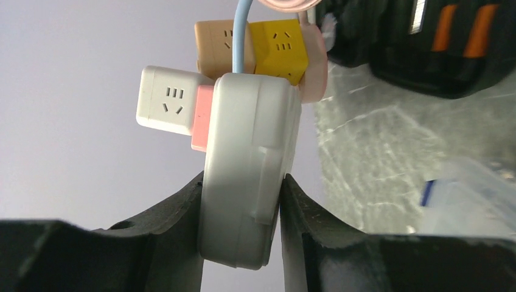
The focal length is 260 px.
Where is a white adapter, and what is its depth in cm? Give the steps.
Position in the image: (257, 100)
Endpoints: (235, 266), (260, 75)
Size in the image = sqrt((260 - 235)^2 + (266 - 75)^2) = 193 px
True size: about 7.9 cm
Distance from the camera = focal length * true size / size in the image = 260 * 7.9 / 193 = 10.6 cm
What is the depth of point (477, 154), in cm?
21.5
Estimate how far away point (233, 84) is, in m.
0.104
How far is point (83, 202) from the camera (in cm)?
49.8
